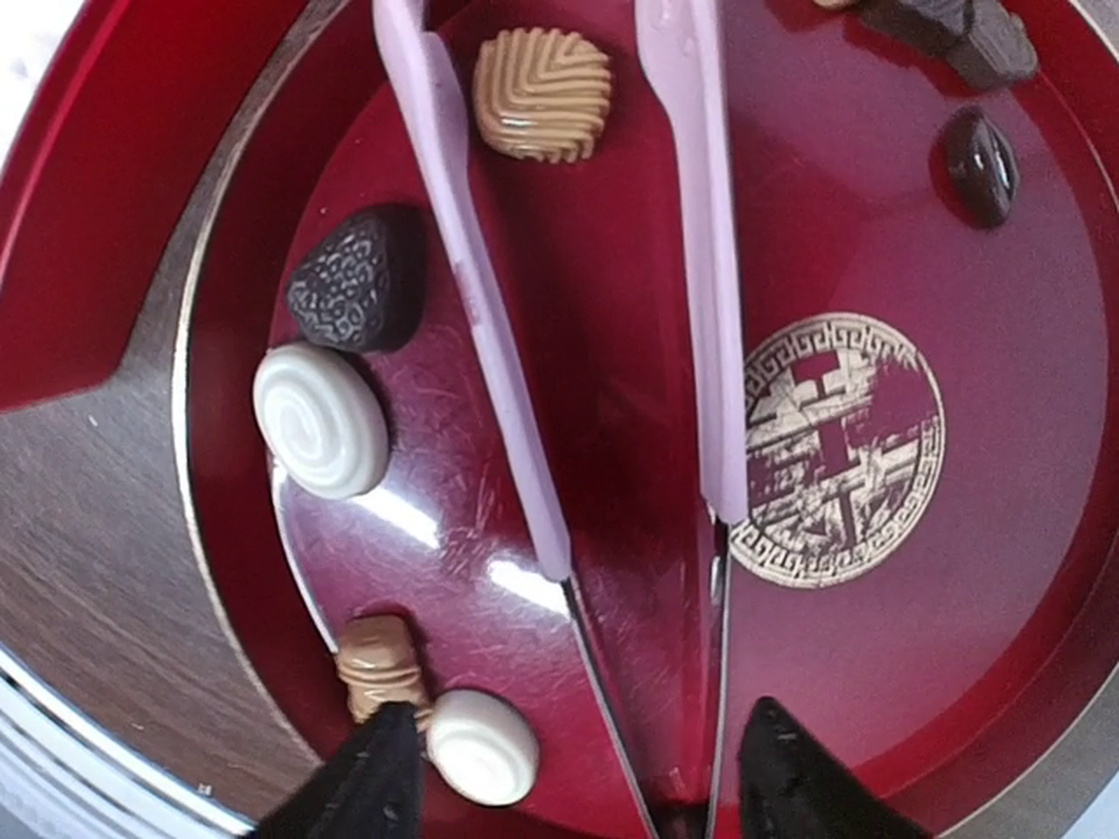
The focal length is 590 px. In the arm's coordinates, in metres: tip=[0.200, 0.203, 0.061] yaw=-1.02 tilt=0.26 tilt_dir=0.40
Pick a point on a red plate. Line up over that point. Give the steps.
Red plate: at (918, 663)
Going straight down, the gripper lands at: (568, 603)
Gap right in the picture: about 0.110 m
Gap up in the picture: about -0.036 m
Picture right, in the arm's axes = (cos(yaw), sin(yaw)) = (cos(-1.02), sin(-1.02)) = (0.523, -0.852)
Picture up, in the arm's axes = (-sin(yaw), cos(yaw)) = (0.852, 0.523)
Move = gap right * picture right + gap up * picture up = 0.110 * (0.523, -0.852) + (-0.036) * (0.852, 0.523) = (0.027, -0.113) m
Goal = tip + move = (0.200, 0.203) + (0.027, -0.113) = (0.227, 0.090) m
Length of the move = sqrt(0.027^2 + (-0.113)^2) = 0.116 m
Lined up before the move (within 0.02 m)? 0.116 >= 0.02, so no
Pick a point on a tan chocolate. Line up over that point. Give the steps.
Tan chocolate: at (542, 83)
Going straight down, the gripper lands at: (568, 603)
Gap right in the picture: about -0.004 m
Gap up in the picture: about 0.118 m
Picture right, in the arm's axes = (cos(yaw), sin(yaw)) = (cos(-1.02), sin(-1.02)) = (0.523, -0.852)
Picture up, in the arm's axes = (-sin(yaw), cos(yaw)) = (0.852, 0.523)
Move = gap right * picture right + gap up * picture up = -0.004 * (0.523, -0.852) + 0.118 * (0.852, 0.523) = (0.098, 0.065) m
Goal = tip + move = (0.200, 0.203) + (0.098, 0.065) = (0.298, 0.268) m
Length of the move = sqrt(0.098^2 + 0.065^2) = 0.118 m
Lined up before the move (within 0.02 m)? 0.118 >= 0.02, so no
